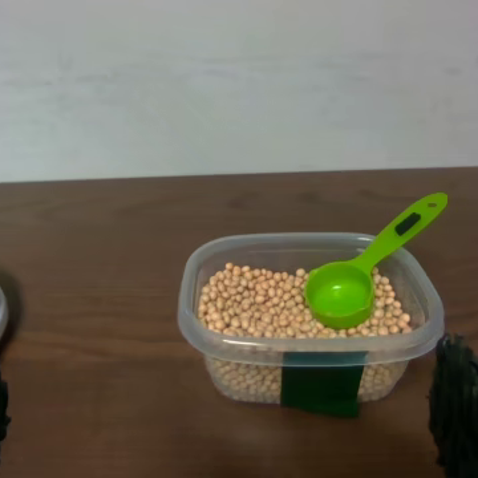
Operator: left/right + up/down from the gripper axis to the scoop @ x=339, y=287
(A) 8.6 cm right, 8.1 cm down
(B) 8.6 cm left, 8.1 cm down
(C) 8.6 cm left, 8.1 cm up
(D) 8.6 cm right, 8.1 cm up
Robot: A
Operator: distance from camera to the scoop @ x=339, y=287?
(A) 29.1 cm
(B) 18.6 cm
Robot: A
